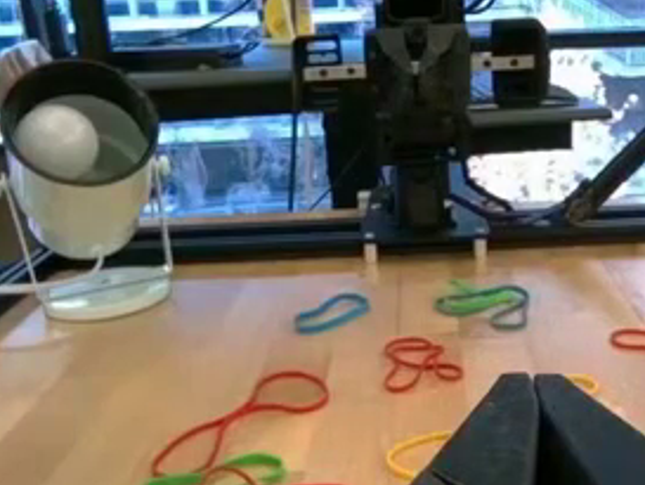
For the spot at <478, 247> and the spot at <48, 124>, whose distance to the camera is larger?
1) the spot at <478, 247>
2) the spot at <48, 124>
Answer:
1
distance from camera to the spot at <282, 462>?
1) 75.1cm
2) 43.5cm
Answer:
2
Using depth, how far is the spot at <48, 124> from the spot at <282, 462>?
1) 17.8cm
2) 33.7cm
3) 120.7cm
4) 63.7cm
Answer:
2
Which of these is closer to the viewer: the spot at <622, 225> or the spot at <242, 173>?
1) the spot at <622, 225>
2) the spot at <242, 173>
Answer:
1
